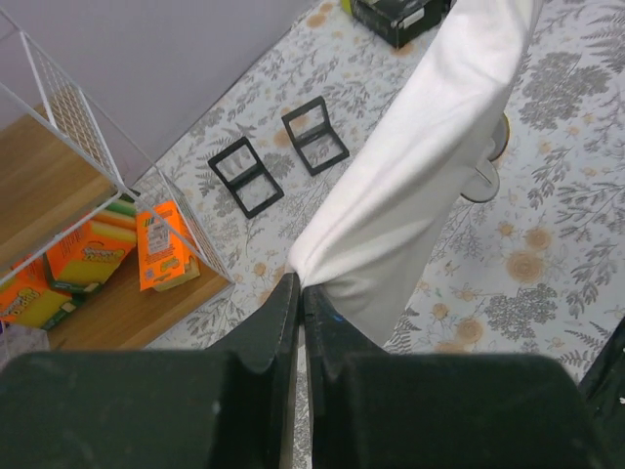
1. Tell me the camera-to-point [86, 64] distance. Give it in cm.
Roughly 55.0 centimeters from the viewpoint.
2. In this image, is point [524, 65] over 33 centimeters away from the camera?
Yes.
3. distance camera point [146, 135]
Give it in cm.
Depth: 68.1 centimeters.
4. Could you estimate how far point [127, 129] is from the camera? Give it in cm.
65.0 centimeters from the camera.
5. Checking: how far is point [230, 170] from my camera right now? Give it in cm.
It's about 65.0 centimeters away.
